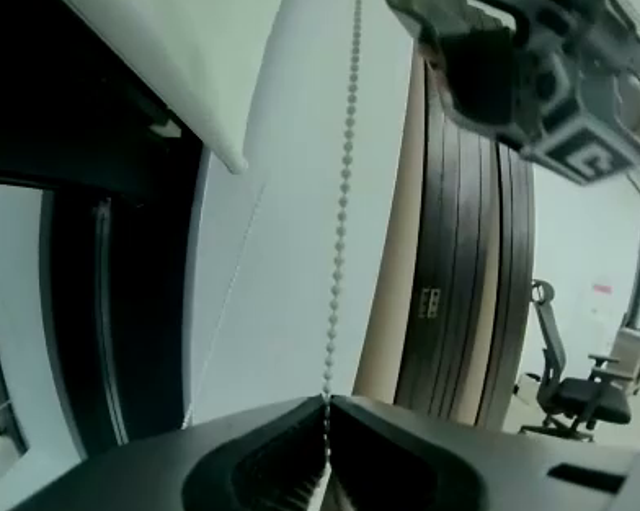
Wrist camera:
Question: If I'm looking through this camera, how far away is the spot at <471, 240> (centimeters)? Return JSON.
Answer: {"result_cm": 52.3}

Question: Calculate the distance from the spot at <307, 226> to the spot at <488, 346>. (Unit: centimeters) Return JSON.
Answer: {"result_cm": 61.7}

Question: Checking: how far is the spot at <404, 253> from my camera right now (centimeters)? Return JSON.
Answer: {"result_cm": 39.8}

Question: the depth at the spot at <262, 206> (centimeters)? Return JSON.
Answer: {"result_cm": 30.4}

Question: Which is further off, the spot at <133, 193> or the spot at <422, 270>? Return JSON.
Answer: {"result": "spot at <422, 270>"}

Question: How far back from the lens is the spot at <488, 346> (centimeters)? Return JSON.
Answer: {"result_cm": 57.2}

